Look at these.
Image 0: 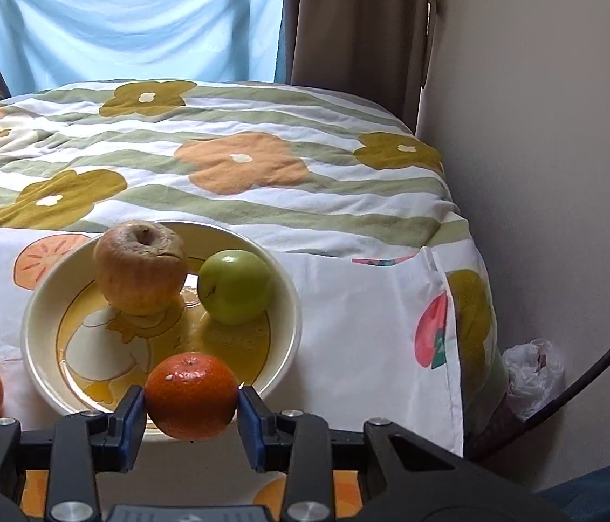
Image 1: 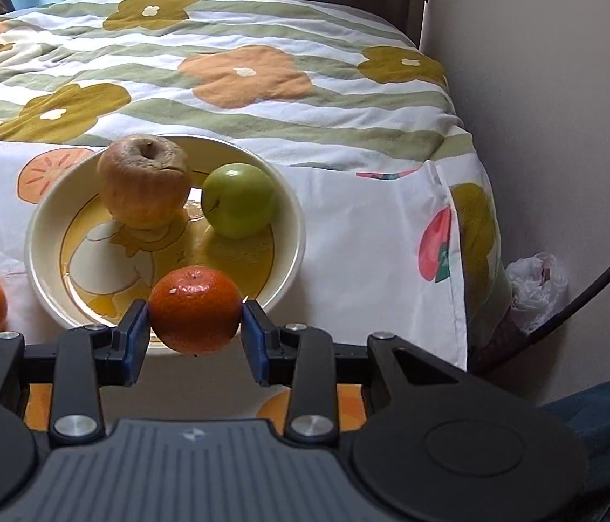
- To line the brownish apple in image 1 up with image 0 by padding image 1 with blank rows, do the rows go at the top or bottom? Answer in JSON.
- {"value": "top"}
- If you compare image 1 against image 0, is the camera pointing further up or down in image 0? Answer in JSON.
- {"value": "up"}
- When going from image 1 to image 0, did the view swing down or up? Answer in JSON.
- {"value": "up"}
